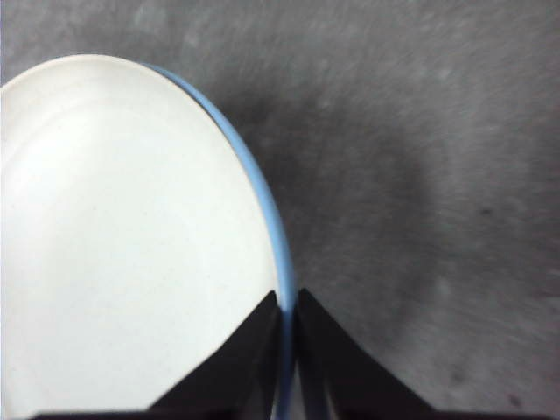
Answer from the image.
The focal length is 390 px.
1. Check which of the spot at pixel (12, 367) and the spot at pixel (222, 124) is farther from the camera.
the spot at pixel (12, 367)
2. camera to the white plate at (122, 245) distance pls
168 millimetres
3. From the camera's point of view, is the spot at pixel (472, 270) more than 84 millimetres away? Reply YES or NO.
YES
4. depth from camera for the spot at pixel (220, 286)
143 millimetres
5. What distance is there between the spot at pixel (287, 149) and the white plate at (122, 245)?
119 millimetres
